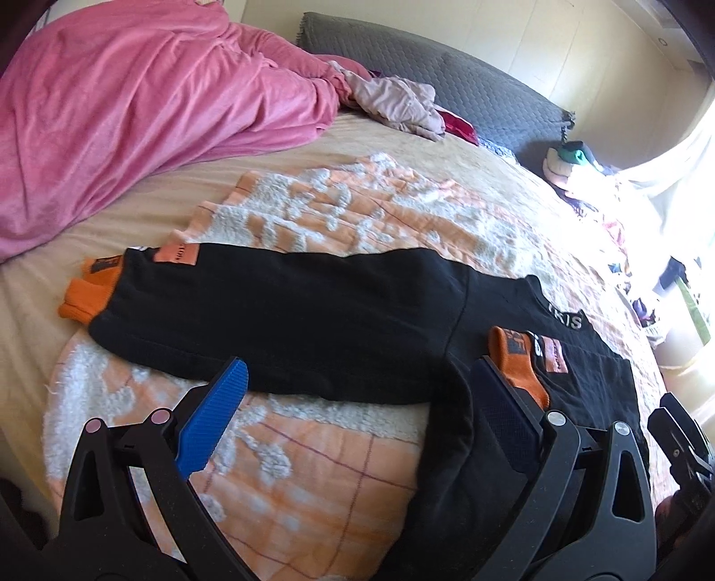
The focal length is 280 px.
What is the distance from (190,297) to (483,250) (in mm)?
370

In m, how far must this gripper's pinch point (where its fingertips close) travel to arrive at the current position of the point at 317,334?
0.070

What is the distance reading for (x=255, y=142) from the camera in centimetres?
43.2

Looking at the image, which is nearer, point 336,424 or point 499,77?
point 336,424

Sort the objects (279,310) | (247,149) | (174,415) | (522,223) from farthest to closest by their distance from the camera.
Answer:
(522,223)
(247,149)
(279,310)
(174,415)

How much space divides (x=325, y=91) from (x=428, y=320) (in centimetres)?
72.6

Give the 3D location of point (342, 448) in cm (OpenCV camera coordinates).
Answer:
(-0.9, 9.7, 14.3)

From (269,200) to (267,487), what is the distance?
28.4 cm

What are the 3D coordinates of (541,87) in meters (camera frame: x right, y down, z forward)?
(1.447, -1.541, 1.361)

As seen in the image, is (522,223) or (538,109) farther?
(538,109)

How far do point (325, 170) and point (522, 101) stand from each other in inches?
76.86

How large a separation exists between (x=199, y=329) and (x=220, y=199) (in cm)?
19.7

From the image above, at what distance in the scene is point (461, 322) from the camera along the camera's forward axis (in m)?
0.236

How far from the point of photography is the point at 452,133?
1348 millimetres

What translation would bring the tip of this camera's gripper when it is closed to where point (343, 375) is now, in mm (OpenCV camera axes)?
(-9, 26, 46)

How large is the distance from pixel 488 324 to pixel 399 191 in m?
0.263

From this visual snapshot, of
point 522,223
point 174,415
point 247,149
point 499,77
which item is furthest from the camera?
point 499,77

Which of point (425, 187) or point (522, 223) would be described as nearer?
point (425, 187)

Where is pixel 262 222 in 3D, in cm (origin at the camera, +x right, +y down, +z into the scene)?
(-9.4, -6.2, 25.9)

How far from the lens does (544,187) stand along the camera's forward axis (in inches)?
48.04

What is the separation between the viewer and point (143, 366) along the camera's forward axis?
136 mm

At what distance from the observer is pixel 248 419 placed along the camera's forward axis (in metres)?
0.138

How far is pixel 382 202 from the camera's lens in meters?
0.334

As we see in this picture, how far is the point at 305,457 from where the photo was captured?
0.132 meters

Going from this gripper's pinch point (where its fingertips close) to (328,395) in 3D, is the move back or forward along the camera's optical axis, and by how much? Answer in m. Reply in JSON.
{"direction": "forward", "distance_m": 0.036}

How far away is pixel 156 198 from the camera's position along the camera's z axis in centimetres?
27.1

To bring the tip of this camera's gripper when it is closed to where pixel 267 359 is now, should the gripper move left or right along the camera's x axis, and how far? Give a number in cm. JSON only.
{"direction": "left", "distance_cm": 5.8}
